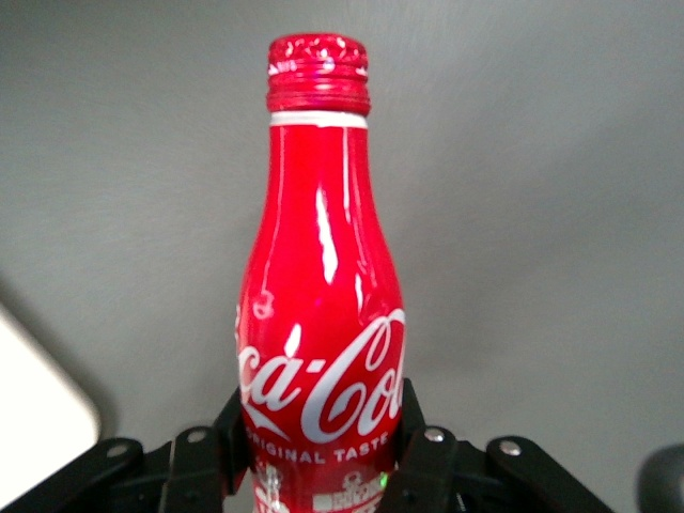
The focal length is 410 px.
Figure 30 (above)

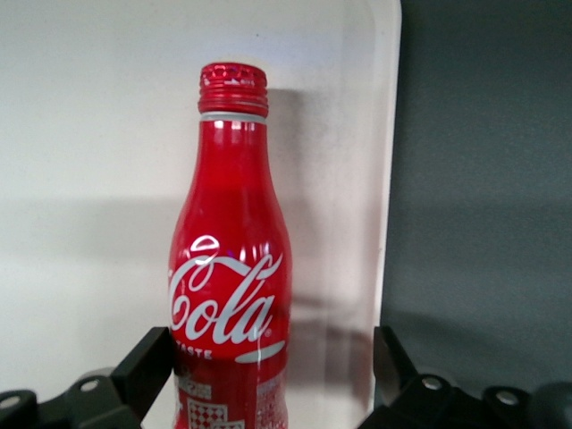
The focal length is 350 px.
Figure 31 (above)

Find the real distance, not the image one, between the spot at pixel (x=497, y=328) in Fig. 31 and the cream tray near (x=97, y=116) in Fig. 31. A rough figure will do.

24 centimetres

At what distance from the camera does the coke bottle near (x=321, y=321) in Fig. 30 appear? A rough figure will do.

10 centimetres

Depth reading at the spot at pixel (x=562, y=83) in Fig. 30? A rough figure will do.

26 centimetres

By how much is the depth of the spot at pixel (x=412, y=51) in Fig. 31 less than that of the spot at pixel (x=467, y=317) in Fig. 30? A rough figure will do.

11 centimetres

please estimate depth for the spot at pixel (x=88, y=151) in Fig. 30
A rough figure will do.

24 centimetres

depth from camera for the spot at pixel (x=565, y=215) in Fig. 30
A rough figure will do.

27 centimetres

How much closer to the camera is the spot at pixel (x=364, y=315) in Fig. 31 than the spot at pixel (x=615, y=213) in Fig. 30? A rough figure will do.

9 centimetres

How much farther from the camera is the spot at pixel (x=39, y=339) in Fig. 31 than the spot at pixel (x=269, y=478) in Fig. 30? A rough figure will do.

9 centimetres

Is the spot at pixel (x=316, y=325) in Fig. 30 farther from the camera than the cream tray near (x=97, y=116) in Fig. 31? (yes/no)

No

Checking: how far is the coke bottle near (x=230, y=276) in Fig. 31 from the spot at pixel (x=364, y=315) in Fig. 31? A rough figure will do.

9 centimetres

